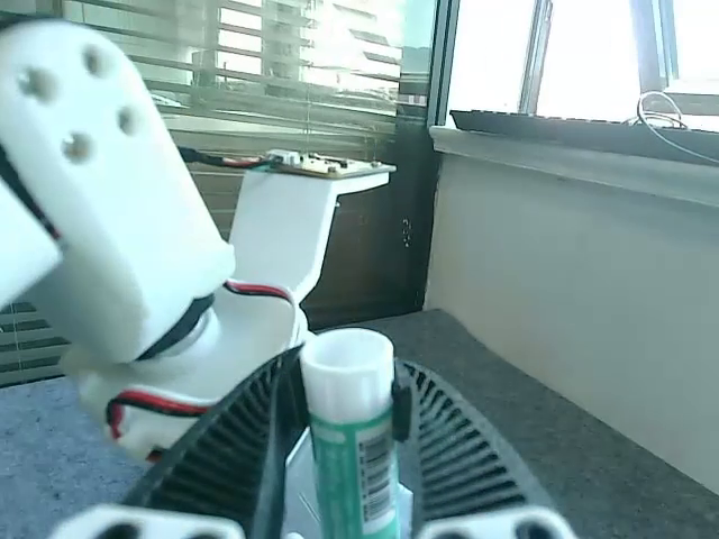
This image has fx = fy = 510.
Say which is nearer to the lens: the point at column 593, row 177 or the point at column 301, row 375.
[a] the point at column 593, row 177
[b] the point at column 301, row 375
[b] the point at column 301, row 375
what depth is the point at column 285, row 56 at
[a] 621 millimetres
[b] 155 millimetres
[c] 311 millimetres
[a] 621 millimetres
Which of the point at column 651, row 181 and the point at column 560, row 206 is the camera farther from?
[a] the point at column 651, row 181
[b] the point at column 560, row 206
[b] the point at column 560, row 206
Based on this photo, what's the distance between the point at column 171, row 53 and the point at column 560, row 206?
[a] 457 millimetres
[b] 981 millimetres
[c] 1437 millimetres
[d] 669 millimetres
[a] 457 millimetres
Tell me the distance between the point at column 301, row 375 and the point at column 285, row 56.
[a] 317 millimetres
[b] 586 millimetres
[b] 586 millimetres
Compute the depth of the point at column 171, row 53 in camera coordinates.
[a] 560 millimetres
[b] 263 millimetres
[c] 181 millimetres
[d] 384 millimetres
[a] 560 millimetres
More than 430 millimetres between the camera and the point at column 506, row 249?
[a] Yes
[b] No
[a] Yes
